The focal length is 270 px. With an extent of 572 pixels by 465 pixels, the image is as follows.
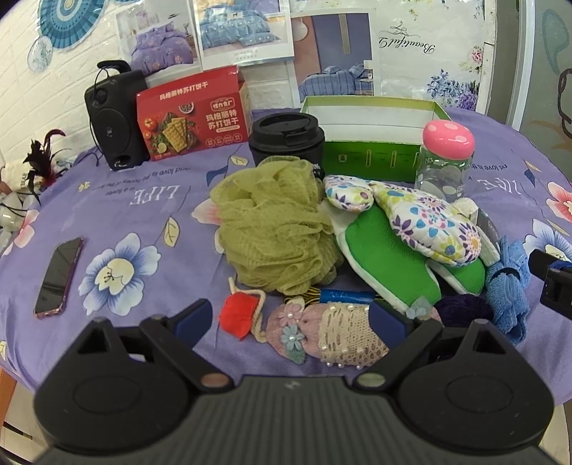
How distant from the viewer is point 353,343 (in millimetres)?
178

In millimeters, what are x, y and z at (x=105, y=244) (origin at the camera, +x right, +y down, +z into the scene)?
(-288, 11, 331)

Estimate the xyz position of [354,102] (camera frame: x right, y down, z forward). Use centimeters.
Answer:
(12.0, -27.3, 48.2)

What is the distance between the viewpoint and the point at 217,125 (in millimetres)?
477

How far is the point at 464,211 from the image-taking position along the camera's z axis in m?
0.270

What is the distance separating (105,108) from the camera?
40.8 cm

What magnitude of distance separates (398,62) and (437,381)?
0.628m

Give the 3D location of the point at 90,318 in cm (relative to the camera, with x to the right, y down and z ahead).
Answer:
(-24.4, 9.6, 23.8)

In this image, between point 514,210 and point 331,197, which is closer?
point 331,197

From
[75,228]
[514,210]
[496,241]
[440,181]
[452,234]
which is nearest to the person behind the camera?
[452,234]

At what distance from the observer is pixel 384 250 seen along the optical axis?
0.211m

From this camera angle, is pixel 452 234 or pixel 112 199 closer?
pixel 452 234

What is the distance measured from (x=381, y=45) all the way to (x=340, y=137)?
0.818ft

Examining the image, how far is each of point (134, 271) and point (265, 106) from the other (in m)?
0.470

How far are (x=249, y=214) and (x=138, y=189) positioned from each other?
0.344 meters

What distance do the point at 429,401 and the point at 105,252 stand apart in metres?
0.410

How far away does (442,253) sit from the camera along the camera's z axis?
0.594ft

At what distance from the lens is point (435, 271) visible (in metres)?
0.208

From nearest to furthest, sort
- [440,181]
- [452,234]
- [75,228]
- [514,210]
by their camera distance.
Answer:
[452,234], [440,181], [514,210], [75,228]

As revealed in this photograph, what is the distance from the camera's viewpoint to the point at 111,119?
16.83 inches

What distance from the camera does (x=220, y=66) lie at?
1.566 feet

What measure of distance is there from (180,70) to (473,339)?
677 millimetres

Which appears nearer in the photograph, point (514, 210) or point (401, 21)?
point (514, 210)
